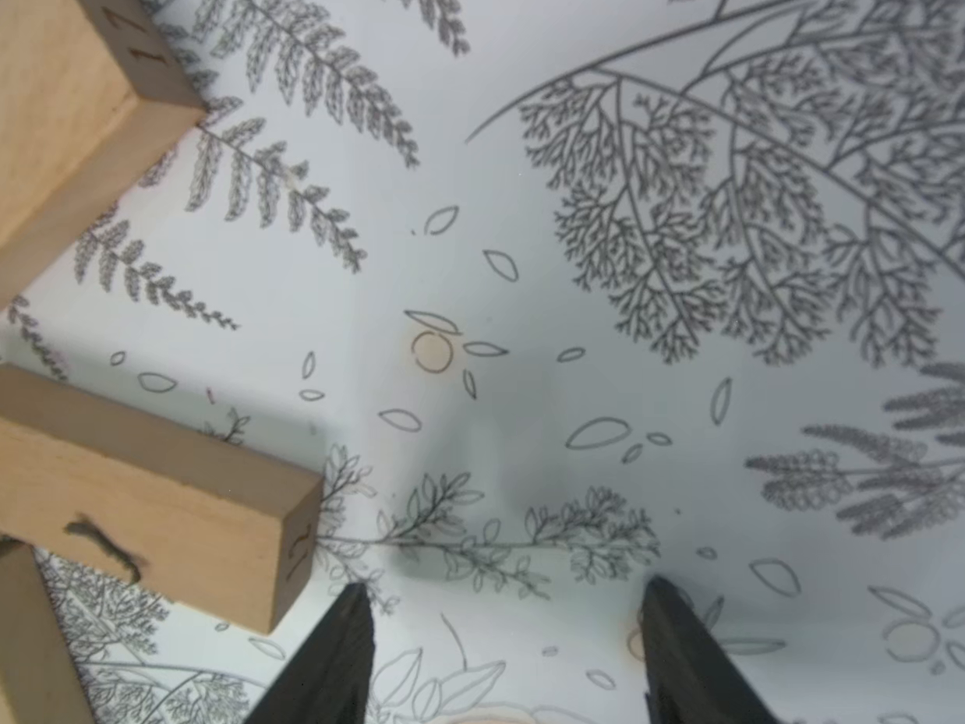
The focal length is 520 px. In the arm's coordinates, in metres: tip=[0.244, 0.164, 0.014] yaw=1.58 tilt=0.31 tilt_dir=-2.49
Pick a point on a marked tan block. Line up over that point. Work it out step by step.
Marked tan block: pixel (48, 458)
Going straight down, the gripper lands at: (509, 585)
Gap right in the image ≈ -0.084 m
Gap up in the image ≈ 0.025 m
Image right, in the arm's axes = (cos(yaw), sin(yaw)) = (cos(1.58), sin(1.58)) = (-0.009, 1.000)
Image up, in the arm's axes = (-sin(yaw), cos(yaw)) = (-1.000, -0.009)
Move = gap right * image right + gap up * image up = -0.084 * (-0.009, 1.000) + 0.025 * (-1.000, -0.009) = (-0.024, -0.084) m
Target = tip + move = (0.244, 0.164) + (-0.024, -0.084) = (0.220, 0.080) m
Distance to move = sqrt((-0.024)^2 + (-0.084)^2) = 0.087 m
Lined up to begin with (within 0.02 m)? 0.087 >= 0.02, so no
